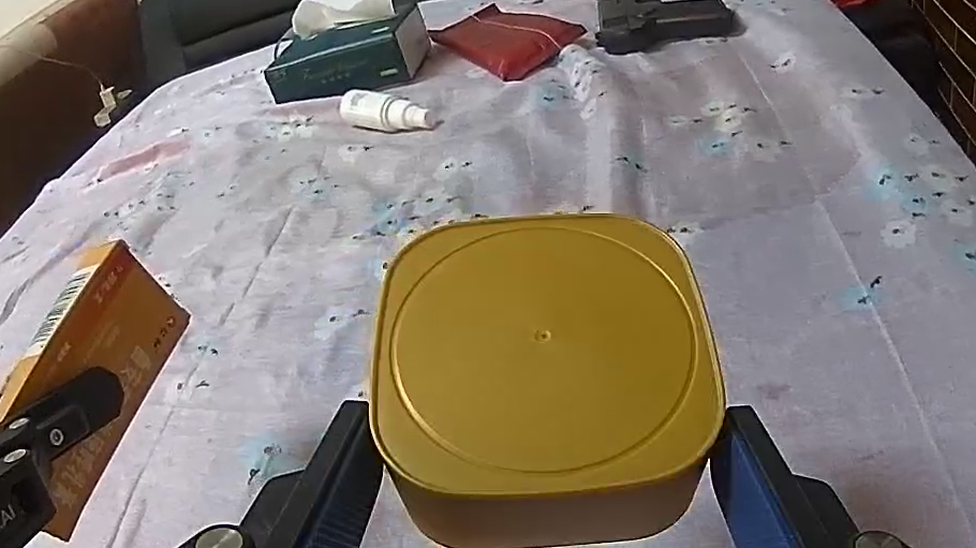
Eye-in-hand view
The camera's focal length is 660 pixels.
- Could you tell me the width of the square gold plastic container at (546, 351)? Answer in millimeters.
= 65
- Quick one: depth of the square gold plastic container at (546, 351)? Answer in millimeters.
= 119
